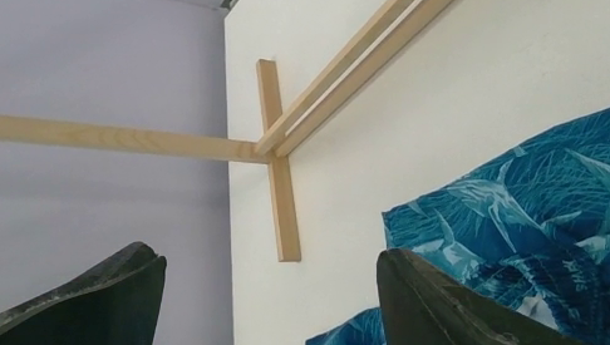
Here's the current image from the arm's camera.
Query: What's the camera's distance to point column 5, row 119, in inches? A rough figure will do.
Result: 21in
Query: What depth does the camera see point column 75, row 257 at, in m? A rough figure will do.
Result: 0.75m
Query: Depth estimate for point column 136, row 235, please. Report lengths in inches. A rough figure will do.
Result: 31in
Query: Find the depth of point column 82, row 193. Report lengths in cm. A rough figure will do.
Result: 77cm
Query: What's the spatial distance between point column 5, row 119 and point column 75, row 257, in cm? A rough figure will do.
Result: 28cm
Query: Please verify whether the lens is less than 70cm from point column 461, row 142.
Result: yes
